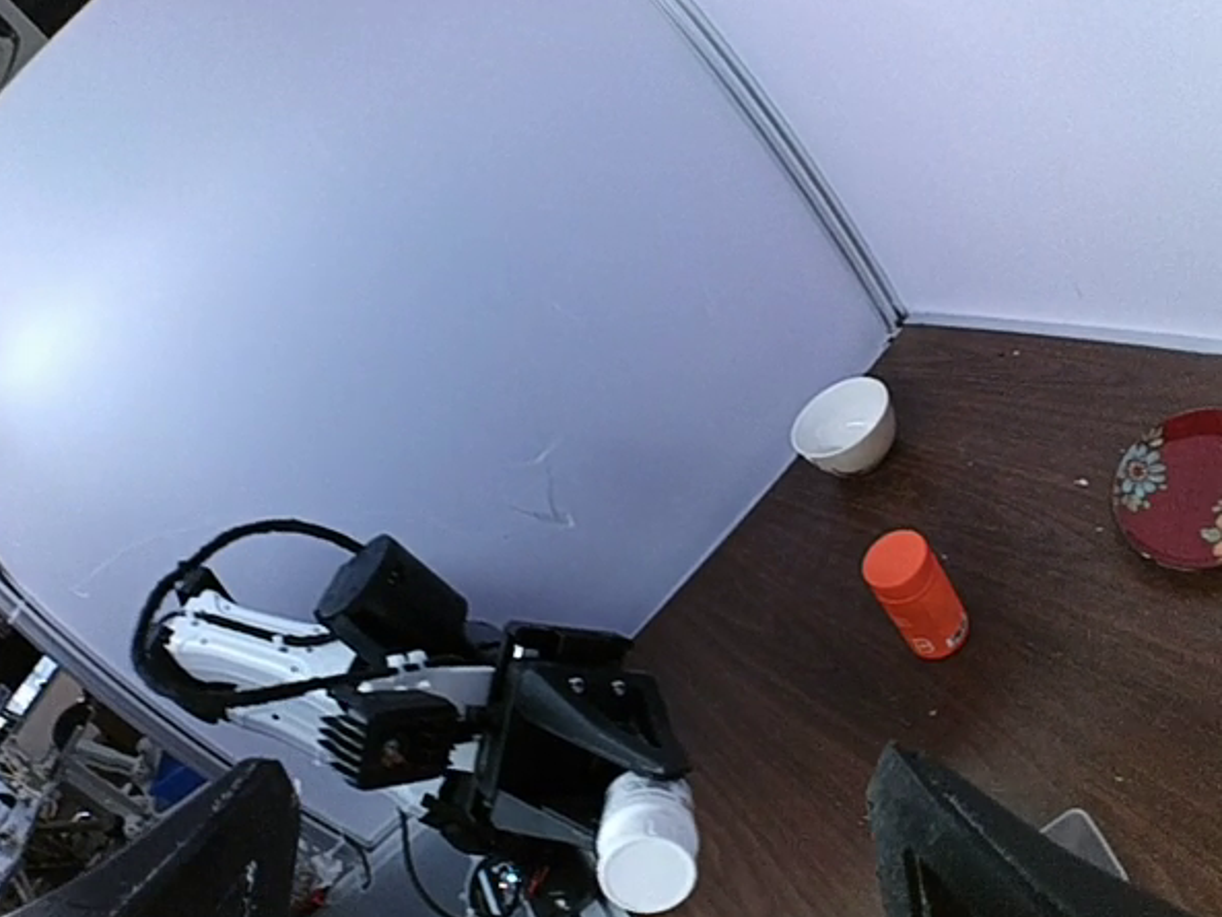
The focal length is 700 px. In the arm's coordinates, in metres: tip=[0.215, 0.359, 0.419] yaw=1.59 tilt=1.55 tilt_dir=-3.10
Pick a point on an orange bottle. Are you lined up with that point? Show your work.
Orange bottle: pixel (903, 571)
Spot straight below the gripper: below the picture
Gap right in the picture ≈ 0.060 m
Gap up in the picture ≈ 0.303 m
Picture right, in the arm's axes = (cos(yaw), sin(yaw)) = (cos(1.59), sin(1.59)) = (-0.019, 1.000)
Picture up, in the arm's axes = (-sin(yaw), cos(yaw)) = (-1.000, -0.019)
Move = gap right × picture right + gap up × picture up = 0.060 × (-0.019, 1.000) + 0.303 × (-1.000, -0.019) = (-0.304, 0.054) m
Target = tip + move = (0.215, 0.359) + (-0.304, 0.054) = (-0.089, 0.413) m
Length of the move = √((-0.304)² + 0.054²) = 0.309 m
Lined up (within 0.02 m)? 0.309 ≥ 0.02, so no
